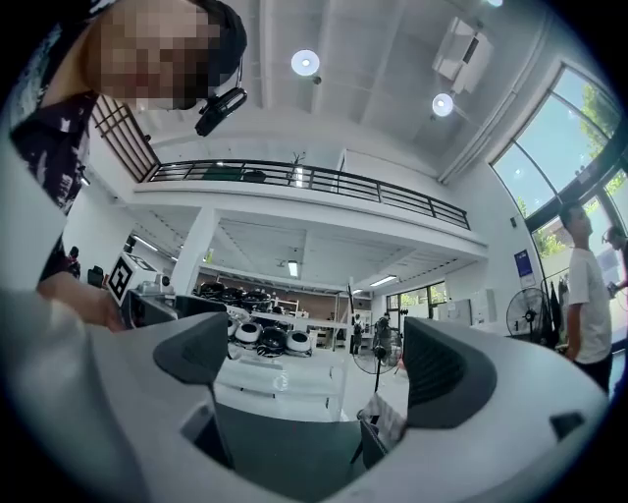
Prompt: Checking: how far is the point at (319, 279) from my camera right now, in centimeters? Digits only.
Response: 541

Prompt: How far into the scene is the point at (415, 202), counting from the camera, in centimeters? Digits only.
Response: 287

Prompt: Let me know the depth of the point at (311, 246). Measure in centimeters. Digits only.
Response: 336

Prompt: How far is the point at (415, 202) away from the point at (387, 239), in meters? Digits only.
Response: 1.53

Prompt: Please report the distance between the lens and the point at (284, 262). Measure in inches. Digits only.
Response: 176

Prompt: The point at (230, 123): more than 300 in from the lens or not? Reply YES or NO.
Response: NO

